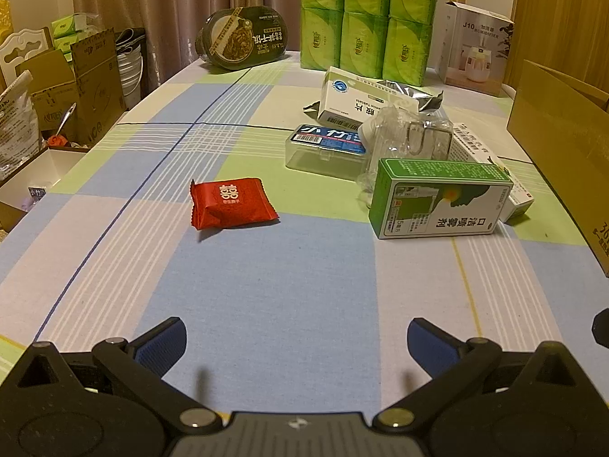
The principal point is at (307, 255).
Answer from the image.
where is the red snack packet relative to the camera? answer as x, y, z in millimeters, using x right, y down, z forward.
(-51, -27, 255)
